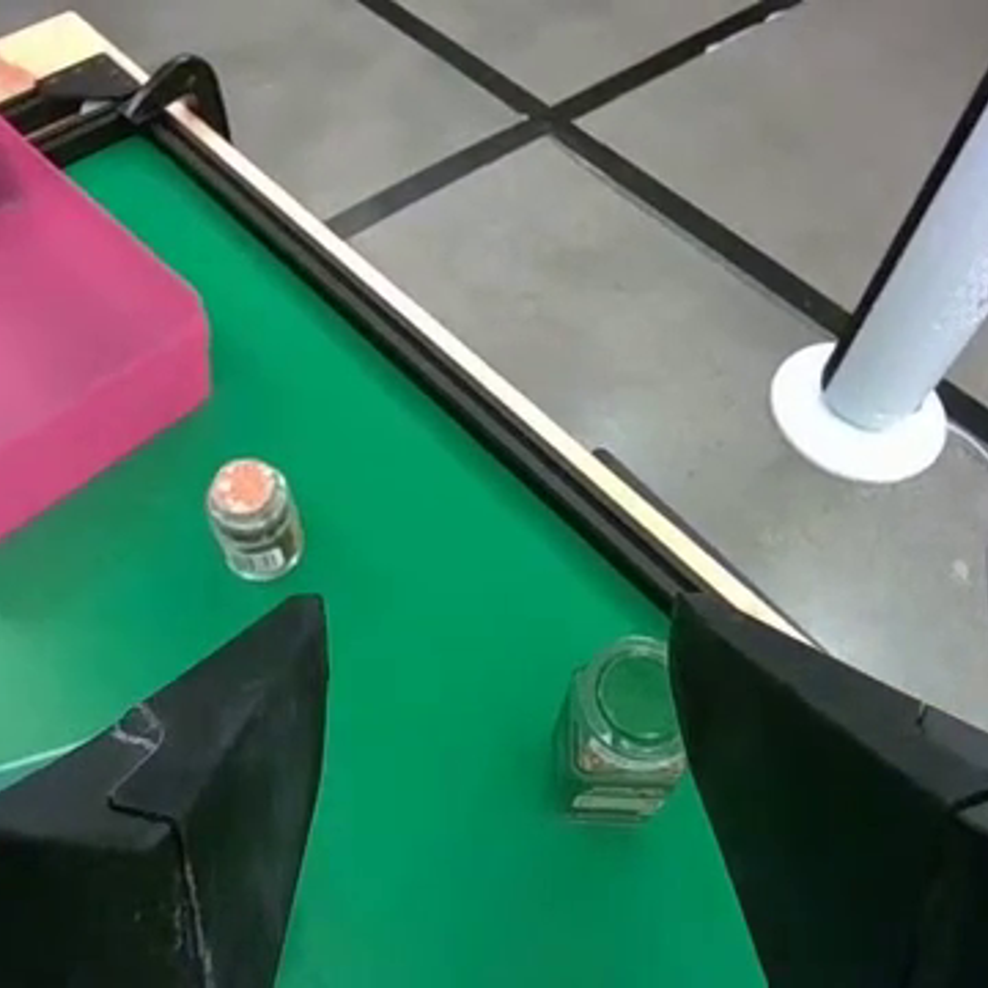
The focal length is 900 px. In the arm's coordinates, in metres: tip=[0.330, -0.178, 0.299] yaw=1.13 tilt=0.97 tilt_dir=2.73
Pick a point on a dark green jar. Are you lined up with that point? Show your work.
Dark green jar: pixel (618, 728)
Spot straight below the gripper: (482, 973)
Offset right in the image ~ 0.047 m
Offset up in the image ~ 0.063 m
Image right, in the arm's axes = (cos(yaw), sin(yaw)) = (cos(1.13), sin(1.13)) = (0.427, 0.904)
Image up, in the arm's axes = (-sin(yaw), cos(yaw)) = (-0.904, 0.427)
Move = offset right * image right + offset up * image up = 0.047 * (0.427, 0.904) + 0.063 * (-0.904, 0.427) = (-0.037, 0.069) m
Target = tip + move = (0.330, -0.178) + (-0.037, 0.069) = (0.293, -0.109) m
Length of the move = sqrt((-0.037)**2 + 0.069**2) = 0.078 m
Lined up (within 0.02 m)? 0.078 >= 0.02, so no
